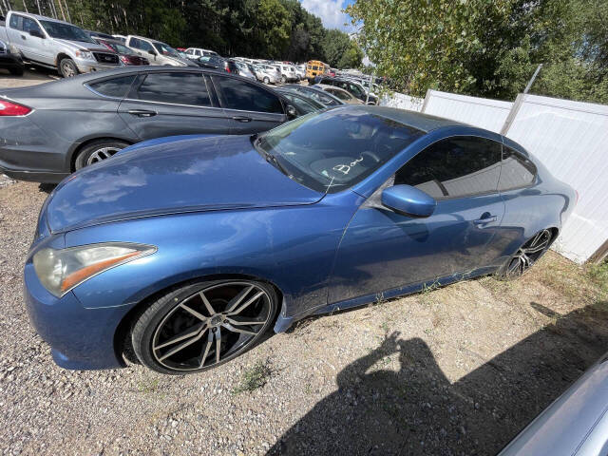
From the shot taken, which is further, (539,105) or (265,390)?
(539,105)

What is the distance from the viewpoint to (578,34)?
11.4 m

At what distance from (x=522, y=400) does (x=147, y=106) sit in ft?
14.2

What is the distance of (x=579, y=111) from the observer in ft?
11.7

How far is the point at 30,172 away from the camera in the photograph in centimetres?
271

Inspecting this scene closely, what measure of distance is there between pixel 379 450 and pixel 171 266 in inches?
56.3

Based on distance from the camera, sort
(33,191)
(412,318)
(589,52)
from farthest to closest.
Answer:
(589,52) → (33,191) → (412,318)

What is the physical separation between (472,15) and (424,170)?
6.74 metres

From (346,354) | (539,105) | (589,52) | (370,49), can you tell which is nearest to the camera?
(346,354)

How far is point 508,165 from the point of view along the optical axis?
2.39m

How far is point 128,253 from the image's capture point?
125 cm

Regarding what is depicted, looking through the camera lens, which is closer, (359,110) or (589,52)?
(359,110)

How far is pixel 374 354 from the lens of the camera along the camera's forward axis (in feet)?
6.49

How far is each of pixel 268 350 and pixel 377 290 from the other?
2.87 ft

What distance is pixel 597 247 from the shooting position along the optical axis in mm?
3506

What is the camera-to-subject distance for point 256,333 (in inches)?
70.8

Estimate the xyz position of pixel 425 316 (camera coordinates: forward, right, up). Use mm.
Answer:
(2377, 1027, -753)

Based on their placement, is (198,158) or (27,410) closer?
(27,410)

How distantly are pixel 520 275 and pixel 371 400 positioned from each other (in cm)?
252

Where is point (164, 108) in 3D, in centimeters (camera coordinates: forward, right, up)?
(327, -162, 139)

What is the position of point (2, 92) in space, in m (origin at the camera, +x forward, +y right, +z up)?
(2.71, -2.91, 1.31)

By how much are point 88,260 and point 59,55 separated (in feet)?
35.9

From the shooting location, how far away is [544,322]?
102 inches
